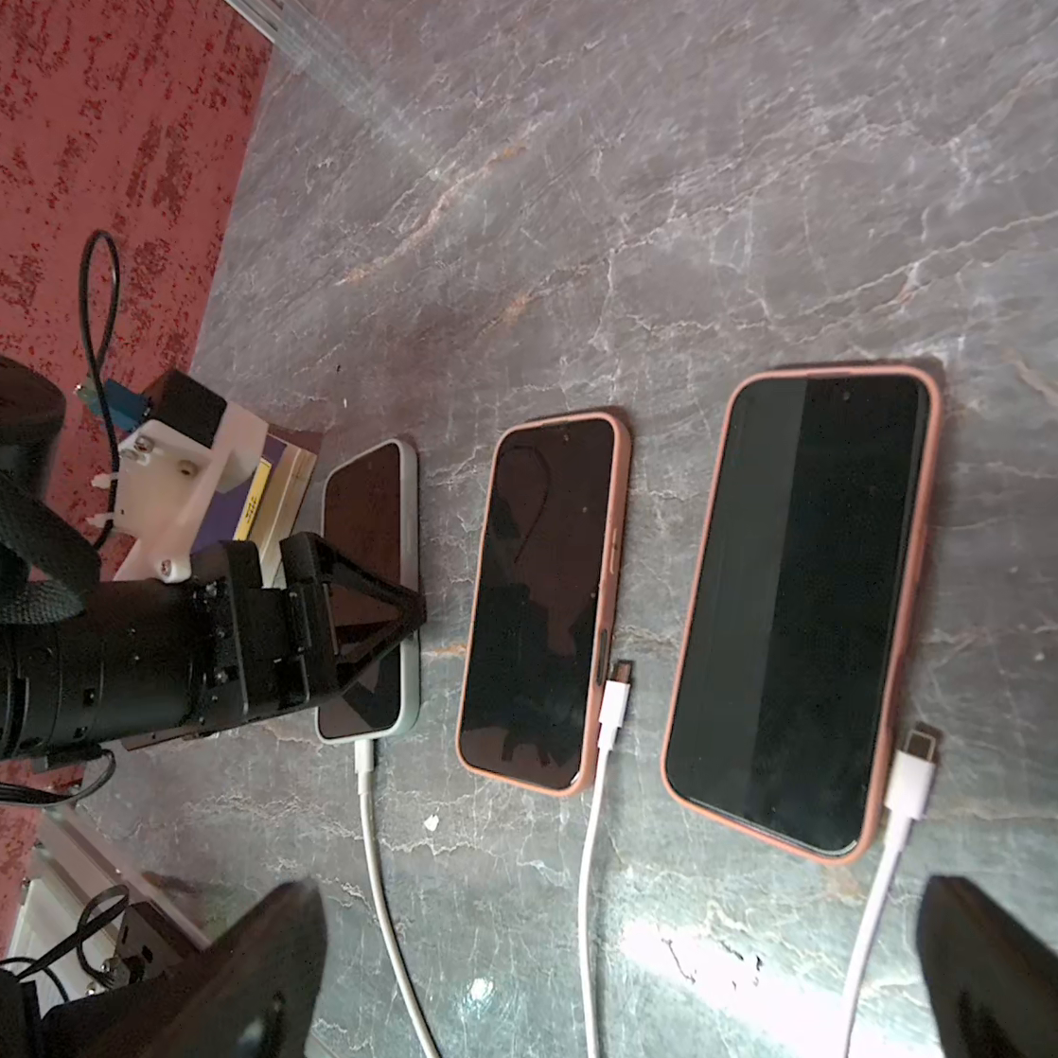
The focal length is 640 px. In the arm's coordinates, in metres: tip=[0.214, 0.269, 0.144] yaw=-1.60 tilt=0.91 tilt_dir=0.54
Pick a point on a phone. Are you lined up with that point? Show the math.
Phone: at (821, 490)
Spot straight below the gripper: (849, 832)
Error right in the image ≈ 0.000 m
Error up in the image ≈ 0.104 m
Image right, in the arm's axes = (cos(yaw), sin(yaw)) = (cos(-1.60), sin(-1.60)) = (-0.029, -1.000)
Image up, in the arm's axes = (-sin(yaw), cos(yaw)) = (1.000, -0.029)
Move = error right × image right + error up × image up = 0.000 × (-0.029, -1.000) + 0.104 × (1.000, -0.029) = (0.104, -0.003) m
Target = tip + move = (0.214, 0.269) + (0.104, -0.003) = (0.318, 0.266) m
Distance to move = √(0.104² + (-0.003)²) = 0.104 m
Lined up (within 0.02 m)? 0.104 ≥ 0.02, so no
